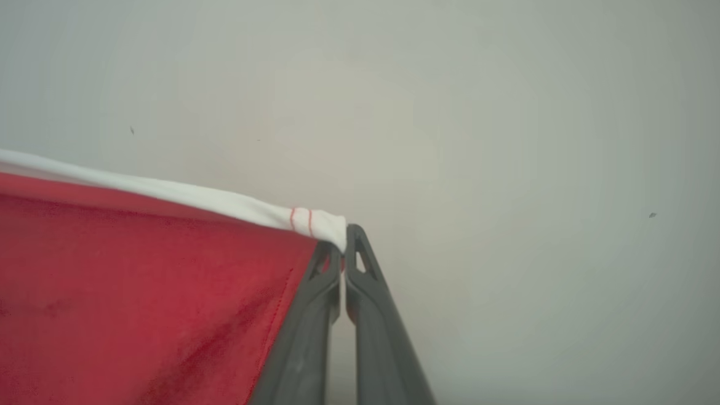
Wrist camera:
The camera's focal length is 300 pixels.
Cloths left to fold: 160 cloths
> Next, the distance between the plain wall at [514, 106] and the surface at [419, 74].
Close to 99 mm.
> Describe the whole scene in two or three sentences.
Two dark grey gripper fingers come up from the bottom of the view and meet at the corner of a piece of red fabric with a white border. The fabric spreads out to the left, and the corner has red stitching across the white edge. Behind it is a plain, pale surface with a few small dark specks.
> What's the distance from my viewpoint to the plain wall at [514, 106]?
That's 305 mm.
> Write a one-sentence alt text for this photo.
A gripper pinches the corner of a red cloth with a white edge against a plain pale background.
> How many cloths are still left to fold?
160 cloths
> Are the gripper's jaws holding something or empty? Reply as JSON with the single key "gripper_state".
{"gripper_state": "holding something"}
